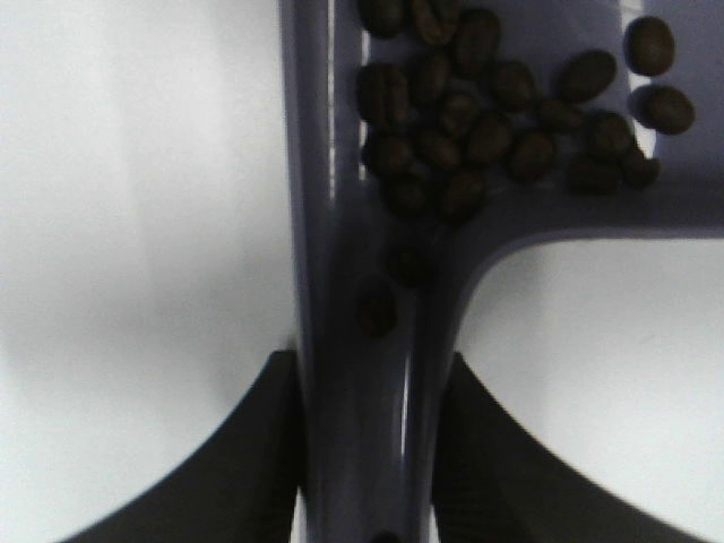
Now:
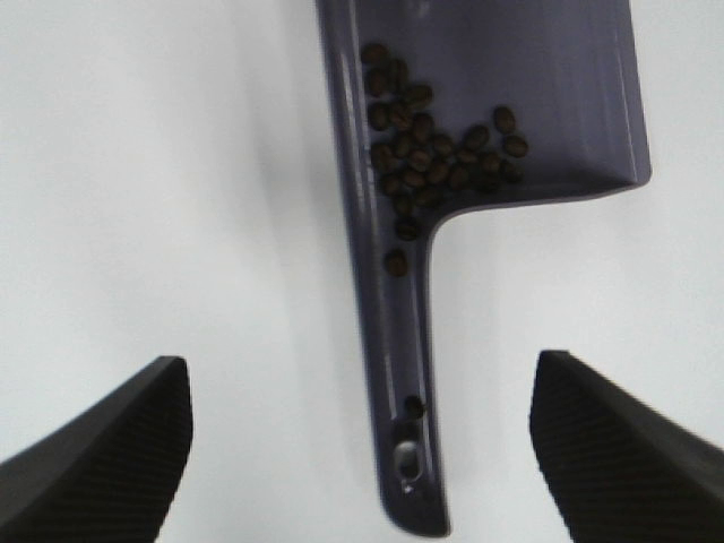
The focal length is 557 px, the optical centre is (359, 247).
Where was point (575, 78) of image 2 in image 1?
out of view
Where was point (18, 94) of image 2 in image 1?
out of view
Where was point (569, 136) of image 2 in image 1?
out of view
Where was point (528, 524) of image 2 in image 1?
out of view
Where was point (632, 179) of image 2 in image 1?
out of view
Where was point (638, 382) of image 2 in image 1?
out of view
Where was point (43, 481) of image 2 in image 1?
on the gripper
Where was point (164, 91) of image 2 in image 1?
out of view
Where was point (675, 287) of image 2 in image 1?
out of view
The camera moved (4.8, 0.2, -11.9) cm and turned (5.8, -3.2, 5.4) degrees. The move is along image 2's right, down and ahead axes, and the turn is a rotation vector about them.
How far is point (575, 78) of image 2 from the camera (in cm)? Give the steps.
Same point in image 1: out of view, so can't triangulate
Depth ≈ 21.7 cm
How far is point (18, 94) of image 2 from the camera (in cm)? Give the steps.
Same point in image 1: out of view, so can't triangulate
Depth ≈ 21.8 cm
